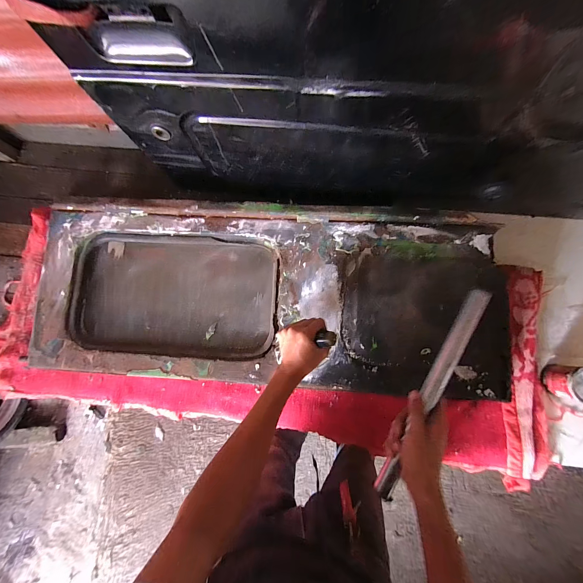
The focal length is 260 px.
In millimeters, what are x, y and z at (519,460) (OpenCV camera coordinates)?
(465, 344, 535)

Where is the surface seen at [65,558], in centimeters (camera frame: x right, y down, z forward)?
(-106.0, 125.2, 122.8)

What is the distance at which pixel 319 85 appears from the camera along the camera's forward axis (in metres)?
0.348

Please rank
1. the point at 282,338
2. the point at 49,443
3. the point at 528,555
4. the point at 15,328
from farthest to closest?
the point at 49,443, the point at 528,555, the point at 15,328, the point at 282,338

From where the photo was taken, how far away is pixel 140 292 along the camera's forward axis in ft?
1.957

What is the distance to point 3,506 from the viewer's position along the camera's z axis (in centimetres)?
124.7

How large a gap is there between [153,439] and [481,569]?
1499 mm

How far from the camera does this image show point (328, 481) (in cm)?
65.3

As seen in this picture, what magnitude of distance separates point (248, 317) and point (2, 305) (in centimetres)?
63.3

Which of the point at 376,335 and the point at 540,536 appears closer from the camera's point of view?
the point at 376,335

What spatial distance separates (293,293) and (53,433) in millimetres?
1511

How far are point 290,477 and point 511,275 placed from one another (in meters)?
0.755

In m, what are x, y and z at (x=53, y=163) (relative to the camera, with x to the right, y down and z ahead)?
(-0.635, -0.340, 0.699)

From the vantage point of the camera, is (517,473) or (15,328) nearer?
(517,473)

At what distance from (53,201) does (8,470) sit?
4.985ft

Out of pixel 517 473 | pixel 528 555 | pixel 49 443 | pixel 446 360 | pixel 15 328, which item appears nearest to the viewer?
pixel 446 360

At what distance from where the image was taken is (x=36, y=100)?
0.522 meters

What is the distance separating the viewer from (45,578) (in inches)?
48.11

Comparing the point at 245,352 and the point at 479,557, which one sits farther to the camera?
the point at 479,557

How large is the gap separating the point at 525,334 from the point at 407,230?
1.077 feet

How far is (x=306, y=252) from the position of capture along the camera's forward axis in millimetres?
568

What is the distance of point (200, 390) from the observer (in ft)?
1.959

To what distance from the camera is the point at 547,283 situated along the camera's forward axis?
0.613m
